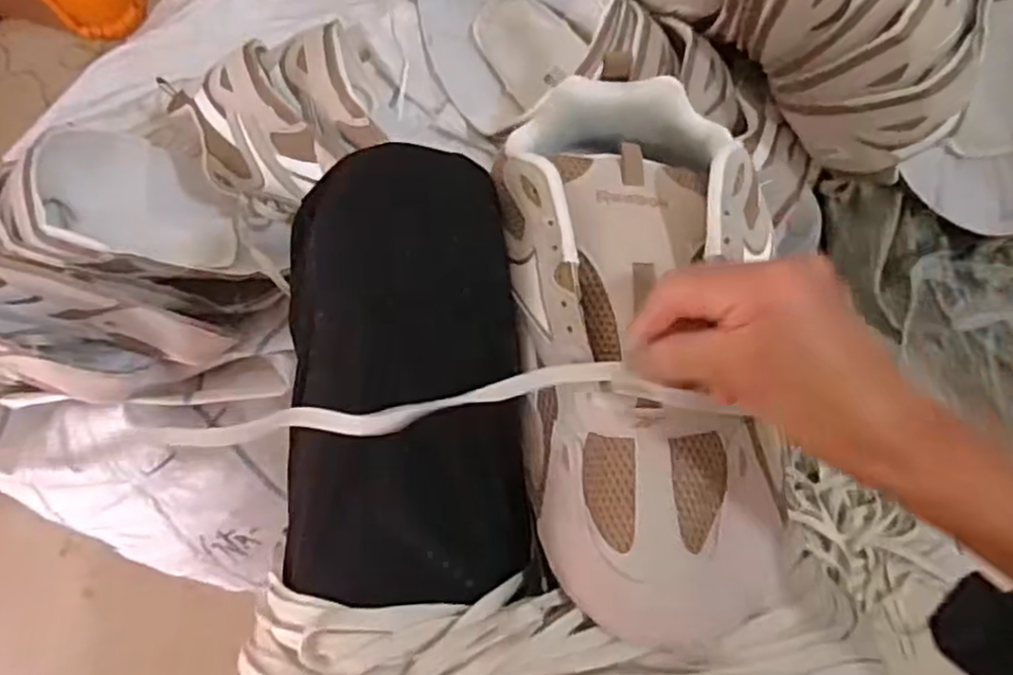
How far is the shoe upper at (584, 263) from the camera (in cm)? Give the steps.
Opposite edges: (618, 81), (685, 651)
Physical size ≈ 27.6 cm
Size in pixels = √((685 - 618)² + (651 - 81)²) = 574 px
Focal length ≈ 720 px
Depth = focal length · physical size / size in pixels = 720 · 27.6 / 574 = 34.6 cm
